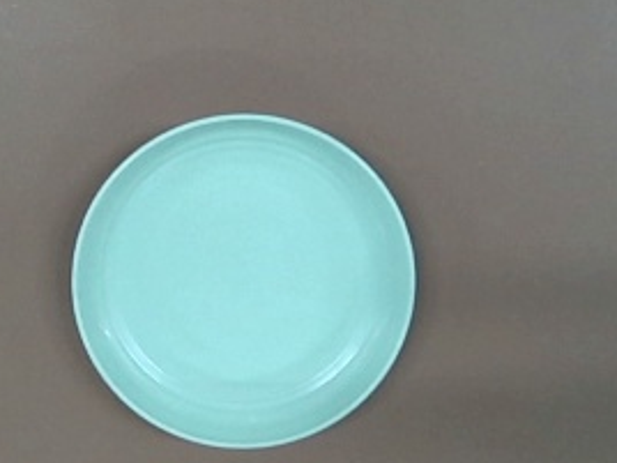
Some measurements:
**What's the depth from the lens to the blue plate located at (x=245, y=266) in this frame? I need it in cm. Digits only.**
53.3

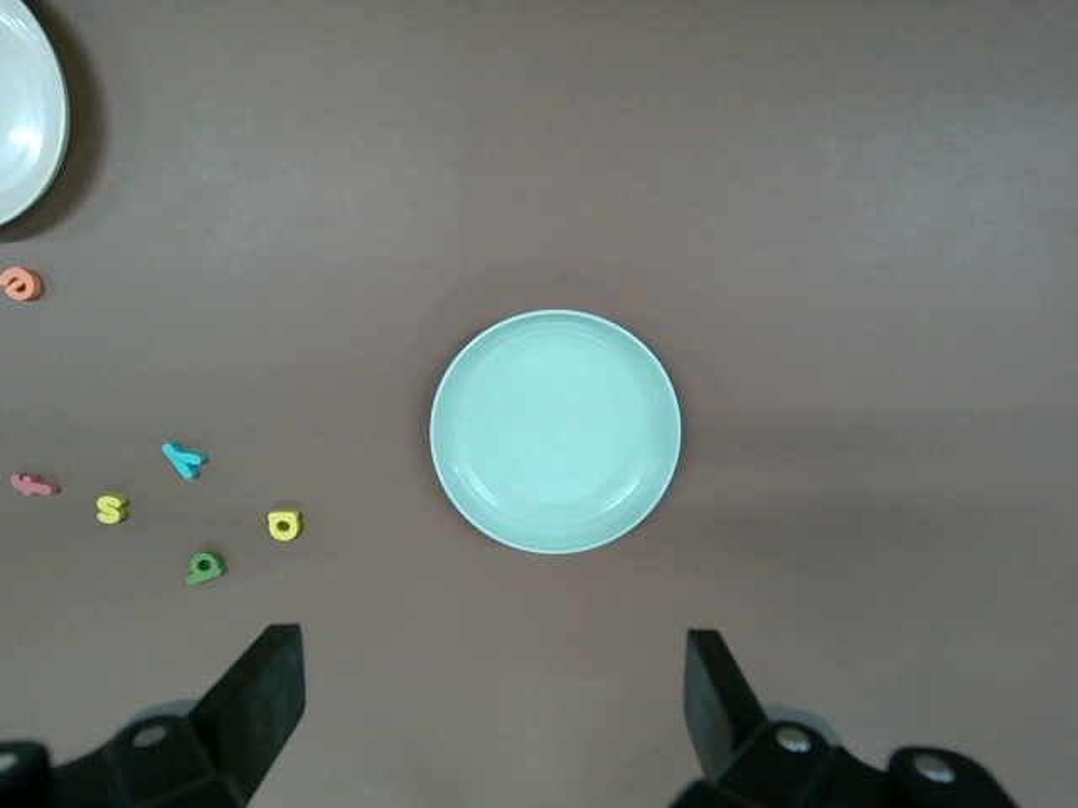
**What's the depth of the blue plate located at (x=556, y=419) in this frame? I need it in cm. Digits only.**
53.4

